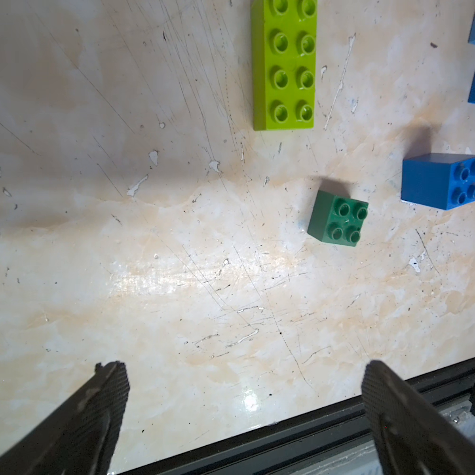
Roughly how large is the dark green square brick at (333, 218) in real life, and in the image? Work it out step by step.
Real size: about 3.6 cm
Endpoints: (312, 213), (361, 226)
Size in the image = sqrt((361 - 312)^2 + (226 - 213)^2) = 51 px
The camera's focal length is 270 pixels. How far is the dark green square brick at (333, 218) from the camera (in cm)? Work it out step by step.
Distance from the camera = focal length * real size / size in the image = 270 * 3.6 / 51 = 19.1 cm
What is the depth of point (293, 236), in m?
0.20
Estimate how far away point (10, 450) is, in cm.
5.9
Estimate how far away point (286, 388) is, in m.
0.24
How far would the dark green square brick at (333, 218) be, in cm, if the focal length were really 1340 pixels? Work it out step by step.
Distance from the camera = focal length * real size / size in the image = 1340 * 3.6 / 51 = 94.6 cm
